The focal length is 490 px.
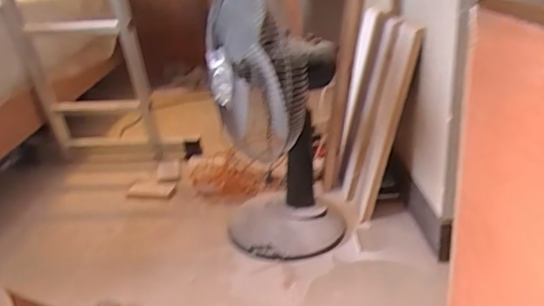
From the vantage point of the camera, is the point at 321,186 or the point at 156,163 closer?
the point at 321,186

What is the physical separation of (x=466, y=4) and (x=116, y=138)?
129.2cm

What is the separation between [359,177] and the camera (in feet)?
4.37

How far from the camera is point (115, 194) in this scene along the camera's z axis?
1.47m

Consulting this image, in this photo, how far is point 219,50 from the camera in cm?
103.1

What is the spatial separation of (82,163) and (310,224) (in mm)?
908

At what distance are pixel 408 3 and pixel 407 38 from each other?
204 millimetres

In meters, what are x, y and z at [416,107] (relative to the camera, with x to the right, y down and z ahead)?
(0.343, -0.109, 1.146)

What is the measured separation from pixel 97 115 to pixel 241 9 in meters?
0.82

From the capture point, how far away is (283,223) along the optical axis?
3.906 feet

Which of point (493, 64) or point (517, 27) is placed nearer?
point (517, 27)

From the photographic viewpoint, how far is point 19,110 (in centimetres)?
145.3

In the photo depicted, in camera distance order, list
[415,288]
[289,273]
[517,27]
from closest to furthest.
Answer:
[517,27] < [415,288] < [289,273]

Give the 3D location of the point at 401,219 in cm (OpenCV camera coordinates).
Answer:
(33.5, 16.9, 126.0)

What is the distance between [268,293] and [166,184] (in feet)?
1.84

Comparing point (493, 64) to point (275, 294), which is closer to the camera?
point (493, 64)

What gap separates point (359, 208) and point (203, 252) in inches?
16.65

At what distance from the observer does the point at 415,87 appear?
1.14 m

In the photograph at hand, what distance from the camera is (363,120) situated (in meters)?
1.36

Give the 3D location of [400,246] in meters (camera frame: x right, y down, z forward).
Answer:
(0.298, 0.218, 1.140)

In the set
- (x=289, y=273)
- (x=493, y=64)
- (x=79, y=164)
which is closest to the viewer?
(x=493, y=64)

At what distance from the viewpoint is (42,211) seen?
1.44 metres

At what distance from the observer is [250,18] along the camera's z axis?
103.7 cm
